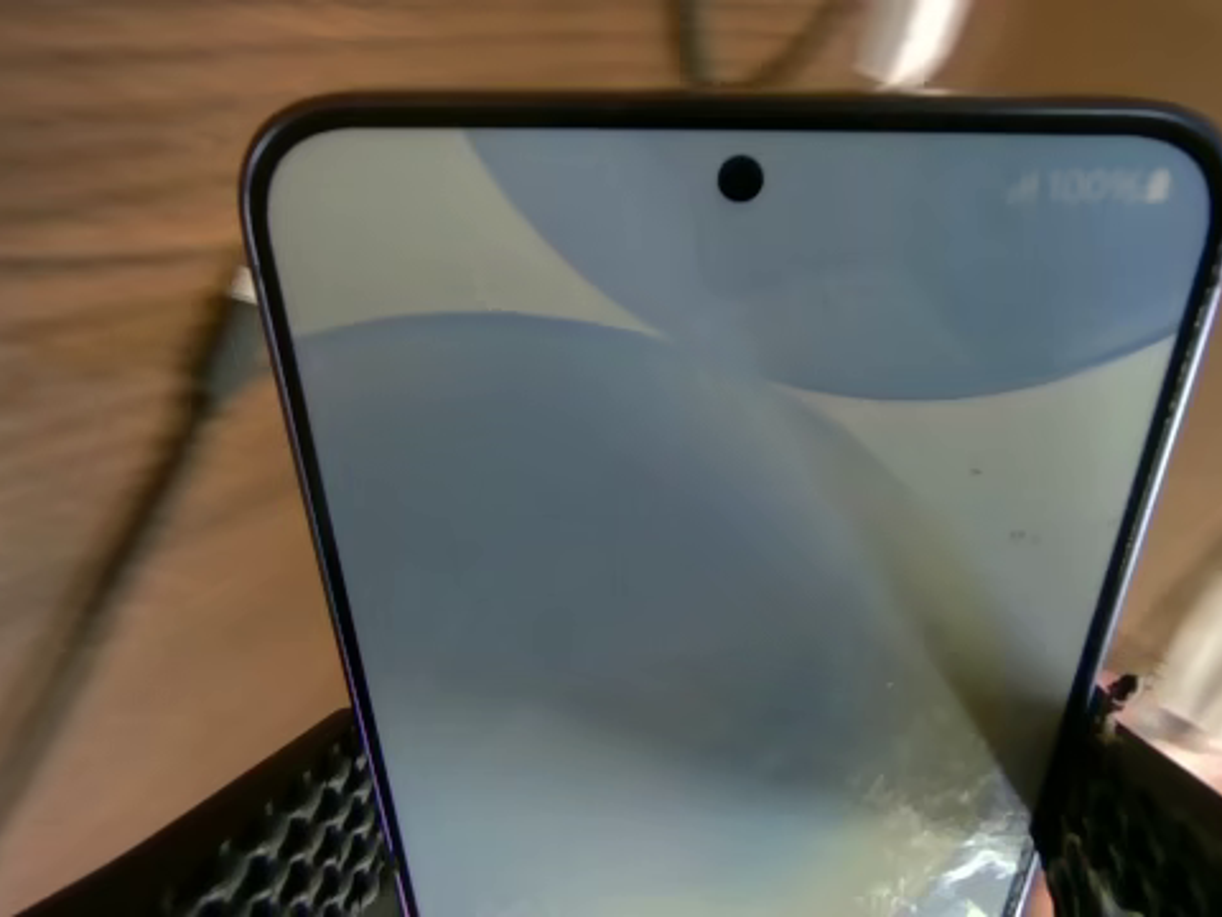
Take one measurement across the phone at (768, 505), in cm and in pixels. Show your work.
Physical size ≈ 7.5 cm
Opposite edges: (309, 505), (1149, 505)
Size in pixels = 1149 - 309 = 840 px
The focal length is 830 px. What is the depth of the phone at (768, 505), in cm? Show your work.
Distance from the camera = focal length × physical size / size in pixels = 830 × 7.5 / 840 = 7.4 cm
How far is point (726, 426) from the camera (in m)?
0.071
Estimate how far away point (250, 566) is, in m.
0.217
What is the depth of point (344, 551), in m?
0.076
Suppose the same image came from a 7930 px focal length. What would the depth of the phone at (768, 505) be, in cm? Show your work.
Distance from the camera = focal length × physical size / size in pixels = 7930 × 7.5 / 840 = 70.8 cm
